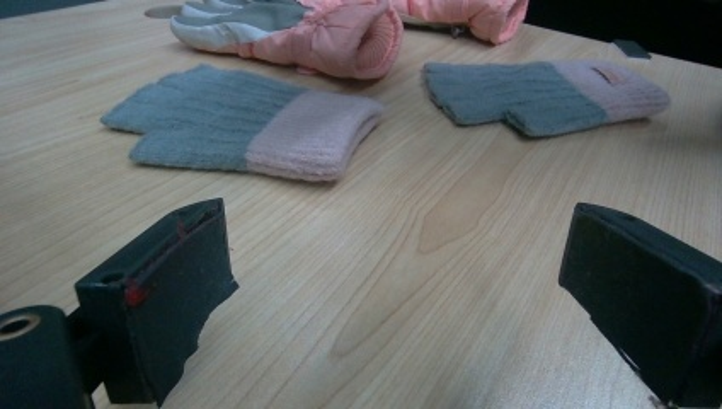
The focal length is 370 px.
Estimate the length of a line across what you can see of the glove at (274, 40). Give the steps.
Actual span ≈ 18.2 cm
Edges: (181, 40), (399, 40)
Span in pixels = 399 - 181 = 218 px
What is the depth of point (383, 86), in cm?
28.3
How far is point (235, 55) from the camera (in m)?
0.31
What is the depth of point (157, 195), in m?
0.18
